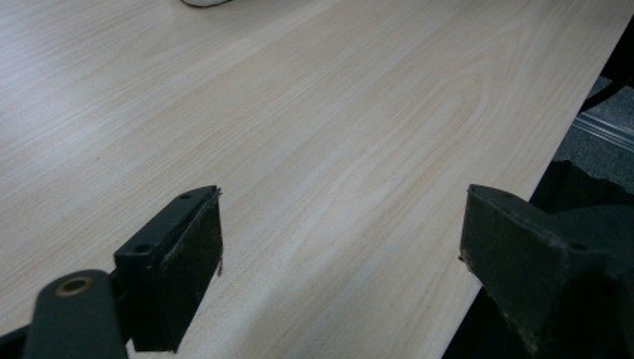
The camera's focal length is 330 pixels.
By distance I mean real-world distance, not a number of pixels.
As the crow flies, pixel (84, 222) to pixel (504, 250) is 171 mm.
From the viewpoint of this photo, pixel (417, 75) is 217 mm away.
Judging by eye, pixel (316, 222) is 154 mm from the camera.
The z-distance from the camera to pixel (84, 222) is 151 mm.
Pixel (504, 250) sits 79 mm from the camera.
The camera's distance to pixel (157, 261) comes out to 65 mm.
